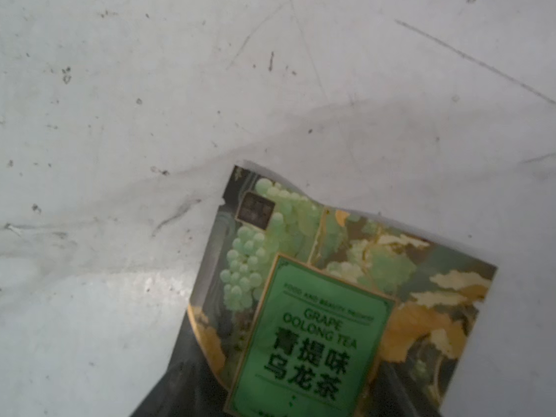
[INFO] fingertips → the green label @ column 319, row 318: 2 centimeters
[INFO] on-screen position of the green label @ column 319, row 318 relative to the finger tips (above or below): above
